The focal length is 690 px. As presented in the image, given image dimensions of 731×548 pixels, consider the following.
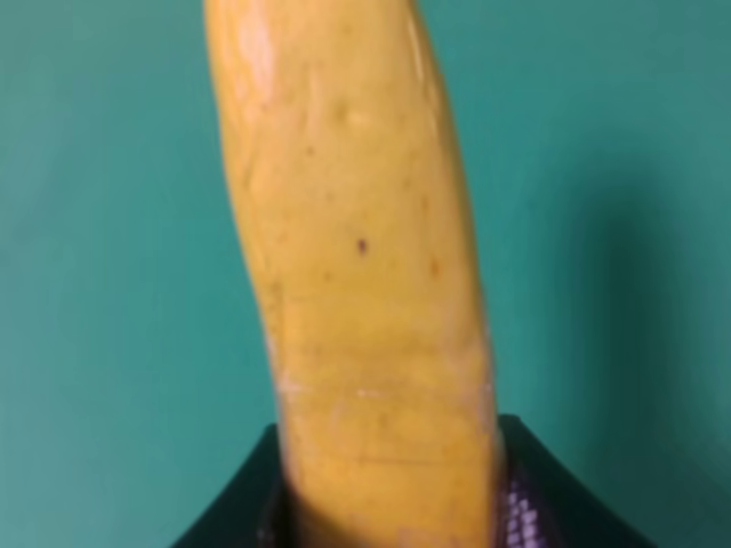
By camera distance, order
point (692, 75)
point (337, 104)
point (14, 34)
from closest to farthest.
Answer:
point (337, 104) < point (692, 75) < point (14, 34)

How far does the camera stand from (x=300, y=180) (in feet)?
0.306

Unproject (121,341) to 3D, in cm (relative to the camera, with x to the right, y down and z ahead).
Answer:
(-8.9, 2.4, 25.4)

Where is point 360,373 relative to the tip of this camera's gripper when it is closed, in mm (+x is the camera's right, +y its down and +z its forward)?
(-4, -16, -20)

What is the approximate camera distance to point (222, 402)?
25.2 centimetres

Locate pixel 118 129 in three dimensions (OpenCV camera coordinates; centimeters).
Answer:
(-8.6, -5.0, 24.3)

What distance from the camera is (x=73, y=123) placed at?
24.5cm

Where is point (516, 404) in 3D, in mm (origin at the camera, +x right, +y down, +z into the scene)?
(51, 44, 237)

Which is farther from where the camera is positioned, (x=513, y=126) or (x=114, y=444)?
(x=114, y=444)

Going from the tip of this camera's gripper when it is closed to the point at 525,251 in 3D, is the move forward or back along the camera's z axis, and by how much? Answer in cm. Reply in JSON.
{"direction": "forward", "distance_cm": 11.0}

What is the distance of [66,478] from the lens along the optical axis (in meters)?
0.265

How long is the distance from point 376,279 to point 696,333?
0.168m

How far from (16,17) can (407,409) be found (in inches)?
8.61

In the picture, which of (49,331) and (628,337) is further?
(49,331)

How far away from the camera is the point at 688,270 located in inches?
8.80

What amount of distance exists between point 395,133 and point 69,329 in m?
0.203

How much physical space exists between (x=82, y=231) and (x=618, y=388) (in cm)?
19.3

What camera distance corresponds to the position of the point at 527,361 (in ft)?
0.769

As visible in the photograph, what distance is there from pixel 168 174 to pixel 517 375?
13.9 centimetres

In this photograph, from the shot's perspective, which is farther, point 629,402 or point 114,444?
point 114,444

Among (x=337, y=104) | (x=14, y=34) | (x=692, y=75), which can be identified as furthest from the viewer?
(x=14, y=34)

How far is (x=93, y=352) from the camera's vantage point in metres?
0.256

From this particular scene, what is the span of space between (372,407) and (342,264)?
0.022 metres

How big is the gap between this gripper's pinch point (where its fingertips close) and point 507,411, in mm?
127

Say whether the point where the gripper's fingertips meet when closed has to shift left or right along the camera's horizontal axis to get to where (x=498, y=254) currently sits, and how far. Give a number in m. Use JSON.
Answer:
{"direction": "right", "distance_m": 0.041}

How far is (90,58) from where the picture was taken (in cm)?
24.1

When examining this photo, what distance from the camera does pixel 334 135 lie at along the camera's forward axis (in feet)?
0.300
